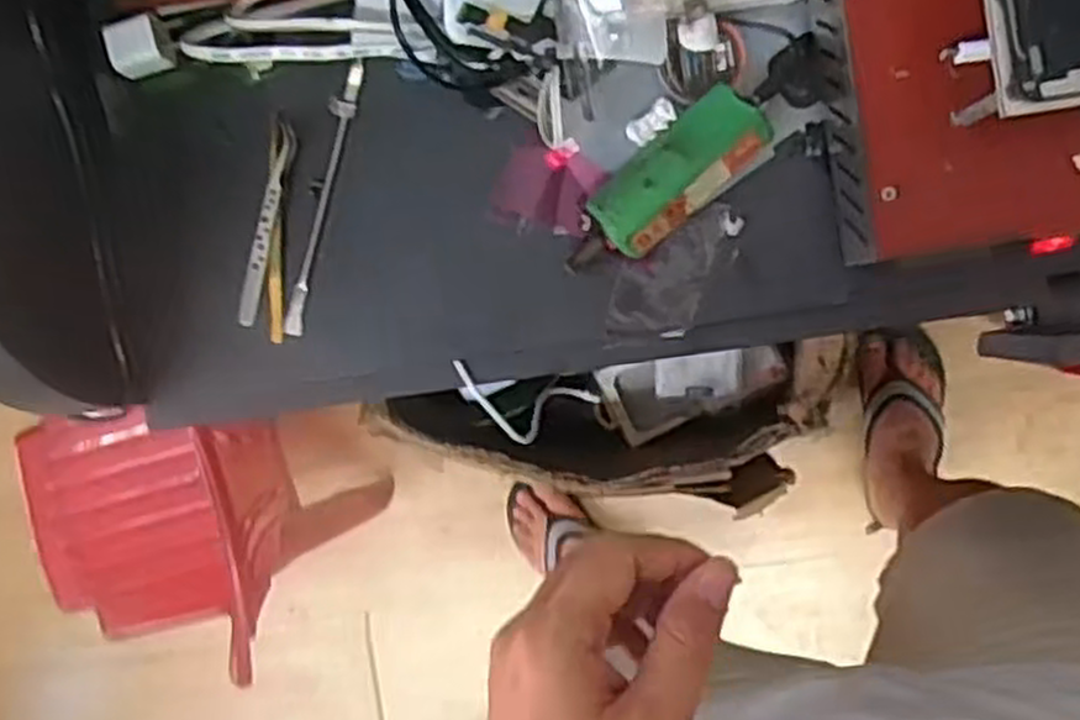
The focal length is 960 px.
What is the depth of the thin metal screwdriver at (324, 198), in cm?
55.6
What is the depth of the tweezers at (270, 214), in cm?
55.3
